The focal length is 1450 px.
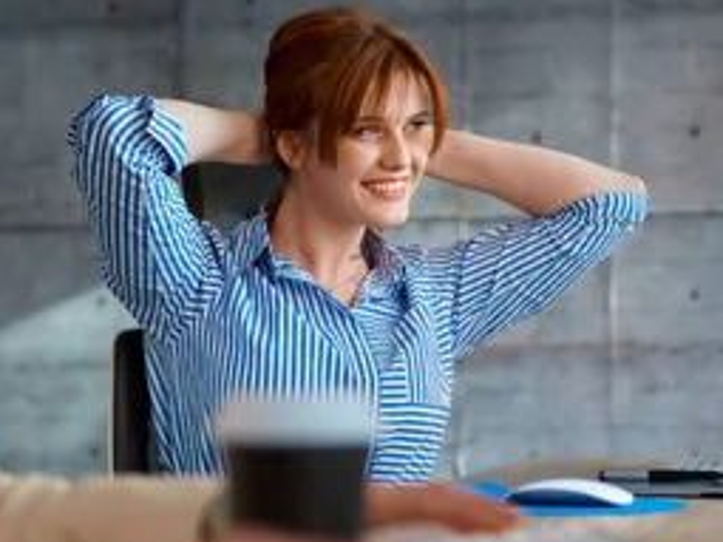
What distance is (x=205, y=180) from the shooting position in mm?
2674

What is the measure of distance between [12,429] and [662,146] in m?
2.54

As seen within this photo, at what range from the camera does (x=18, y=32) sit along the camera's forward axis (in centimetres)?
556

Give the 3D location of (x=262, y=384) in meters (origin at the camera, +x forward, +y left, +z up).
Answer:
(2.21, 0.15, -0.17)

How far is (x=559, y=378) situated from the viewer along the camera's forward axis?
493 cm

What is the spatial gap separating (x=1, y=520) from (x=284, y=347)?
1.25 meters

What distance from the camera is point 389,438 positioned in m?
2.26

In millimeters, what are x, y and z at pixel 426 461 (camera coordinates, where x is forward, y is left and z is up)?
(2336, -106, -308)

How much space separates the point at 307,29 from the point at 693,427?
2798 millimetres

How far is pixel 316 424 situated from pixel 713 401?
429cm

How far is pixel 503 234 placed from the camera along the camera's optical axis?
8.67 ft

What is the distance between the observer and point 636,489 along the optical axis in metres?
1.78

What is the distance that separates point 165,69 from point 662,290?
1.97 m

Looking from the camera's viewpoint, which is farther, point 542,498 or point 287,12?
point 287,12

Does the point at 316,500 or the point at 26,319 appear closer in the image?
the point at 316,500

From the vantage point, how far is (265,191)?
8.79 feet

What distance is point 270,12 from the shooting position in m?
5.31

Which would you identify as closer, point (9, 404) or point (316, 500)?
point (316, 500)

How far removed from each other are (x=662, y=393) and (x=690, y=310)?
0.29 m

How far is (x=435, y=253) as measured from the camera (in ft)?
8.51

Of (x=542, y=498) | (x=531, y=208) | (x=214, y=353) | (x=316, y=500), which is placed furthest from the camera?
(x=531, y=208)

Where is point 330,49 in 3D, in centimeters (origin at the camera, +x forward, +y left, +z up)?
(245, 5, 37)

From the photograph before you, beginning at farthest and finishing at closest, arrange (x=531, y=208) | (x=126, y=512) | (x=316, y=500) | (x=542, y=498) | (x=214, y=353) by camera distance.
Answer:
1. (x=531, y=208)
2. (x=214, y=353)
3. (x=542, y=498)
4. (x=126, y=512)
5. (x=316, y=500)
